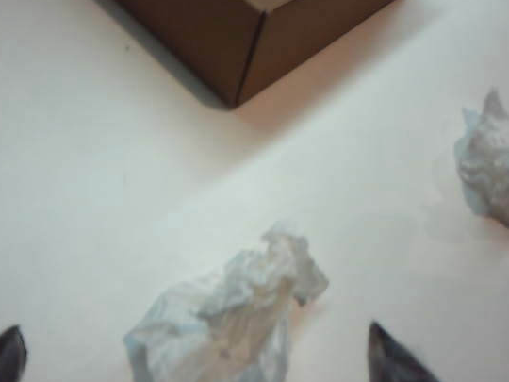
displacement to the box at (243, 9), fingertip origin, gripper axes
Right by 1.1 centimetres; up by 5.0 centimetres; forward by 12.9 centimetres.
